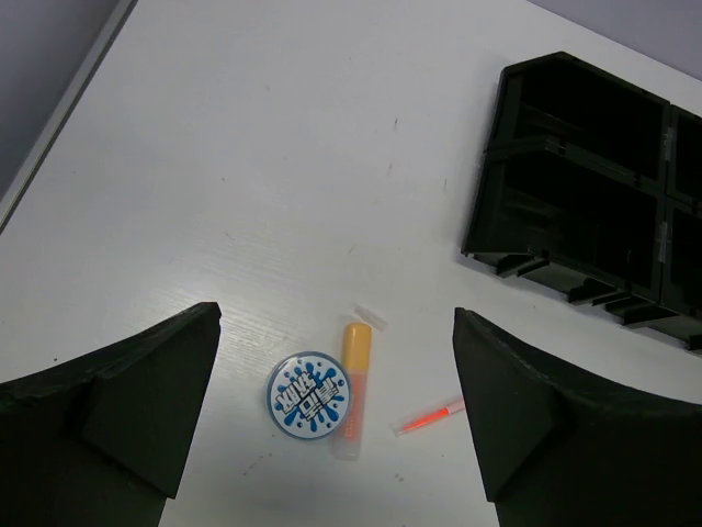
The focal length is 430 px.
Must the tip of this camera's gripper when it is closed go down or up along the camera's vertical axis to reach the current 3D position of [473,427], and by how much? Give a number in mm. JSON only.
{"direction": "down", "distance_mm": 29}

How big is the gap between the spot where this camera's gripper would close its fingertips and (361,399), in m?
0.25

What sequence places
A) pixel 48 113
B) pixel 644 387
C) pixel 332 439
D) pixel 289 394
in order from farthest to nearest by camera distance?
1. pixel 644 387
2. pixel 48 113
3. pixel 332 439
4. pixel 289 394

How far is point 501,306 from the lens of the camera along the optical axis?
445mm

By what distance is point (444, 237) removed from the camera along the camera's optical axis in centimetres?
45.1

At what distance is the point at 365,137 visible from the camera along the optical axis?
460mm

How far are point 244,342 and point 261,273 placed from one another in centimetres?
6.4

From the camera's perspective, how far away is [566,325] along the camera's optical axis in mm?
457

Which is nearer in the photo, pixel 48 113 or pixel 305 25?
pixel 48 113

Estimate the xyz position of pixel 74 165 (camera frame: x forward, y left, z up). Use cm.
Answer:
(38.5, 25.0, 9.2)

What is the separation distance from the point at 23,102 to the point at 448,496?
52.8 centimetres

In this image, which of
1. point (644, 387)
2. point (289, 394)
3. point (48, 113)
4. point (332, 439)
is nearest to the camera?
point (289, 394)

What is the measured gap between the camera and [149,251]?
0.38 meters

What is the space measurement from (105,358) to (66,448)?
0.03 metres

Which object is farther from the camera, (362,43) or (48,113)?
(362,43)

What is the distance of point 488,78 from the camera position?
1.708 ft

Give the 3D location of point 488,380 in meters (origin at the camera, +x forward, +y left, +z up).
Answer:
(0.108, -0.035, -0.028)

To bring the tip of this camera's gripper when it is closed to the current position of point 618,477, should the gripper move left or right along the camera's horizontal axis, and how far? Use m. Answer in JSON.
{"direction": "right", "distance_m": 0.043}

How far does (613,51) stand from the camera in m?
0.58

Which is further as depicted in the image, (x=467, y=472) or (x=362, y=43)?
(x=362, y=43)

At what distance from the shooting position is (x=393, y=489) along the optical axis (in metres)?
0.38

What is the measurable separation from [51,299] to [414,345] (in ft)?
1.05

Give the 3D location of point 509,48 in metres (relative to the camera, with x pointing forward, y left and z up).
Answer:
(0.542, -0.201, 0.277)

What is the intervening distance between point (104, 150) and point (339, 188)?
0.22m

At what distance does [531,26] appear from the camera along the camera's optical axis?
56.0 centimetres

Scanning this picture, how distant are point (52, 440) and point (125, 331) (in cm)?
32.6

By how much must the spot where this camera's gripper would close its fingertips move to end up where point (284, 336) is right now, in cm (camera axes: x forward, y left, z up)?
(23.9, 5.4, -4.5)
